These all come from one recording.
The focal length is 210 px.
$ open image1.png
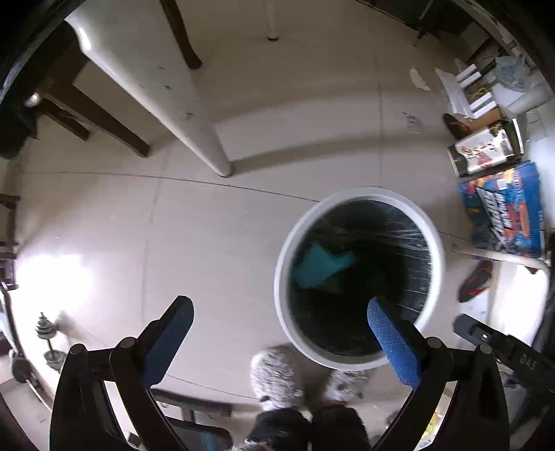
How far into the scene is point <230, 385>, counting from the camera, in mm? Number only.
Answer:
503
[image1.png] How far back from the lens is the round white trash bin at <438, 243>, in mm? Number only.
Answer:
242
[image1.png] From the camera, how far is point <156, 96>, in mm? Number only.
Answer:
157
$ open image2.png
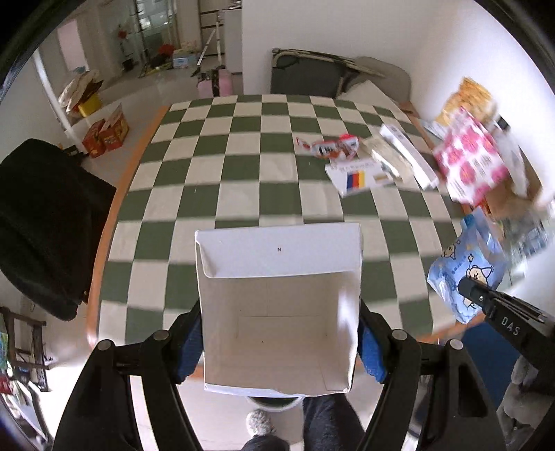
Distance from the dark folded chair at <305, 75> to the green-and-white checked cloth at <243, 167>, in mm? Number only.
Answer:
958
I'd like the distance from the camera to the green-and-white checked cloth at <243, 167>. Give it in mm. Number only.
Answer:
417
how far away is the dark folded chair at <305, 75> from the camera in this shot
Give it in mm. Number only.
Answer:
943
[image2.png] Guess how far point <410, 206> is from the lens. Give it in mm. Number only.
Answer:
405
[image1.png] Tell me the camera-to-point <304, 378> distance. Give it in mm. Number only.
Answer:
494
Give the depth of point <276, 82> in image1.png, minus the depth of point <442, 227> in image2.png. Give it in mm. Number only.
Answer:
134
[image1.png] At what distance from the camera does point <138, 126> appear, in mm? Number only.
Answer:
520
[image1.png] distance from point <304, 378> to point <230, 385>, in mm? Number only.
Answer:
219
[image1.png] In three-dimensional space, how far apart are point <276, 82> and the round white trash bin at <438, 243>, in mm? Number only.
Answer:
608
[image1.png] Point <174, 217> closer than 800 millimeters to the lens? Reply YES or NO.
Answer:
YES
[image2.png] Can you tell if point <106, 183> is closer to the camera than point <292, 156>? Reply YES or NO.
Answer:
NO
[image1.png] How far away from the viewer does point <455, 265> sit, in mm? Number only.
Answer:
522
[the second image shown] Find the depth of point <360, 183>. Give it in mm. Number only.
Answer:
414
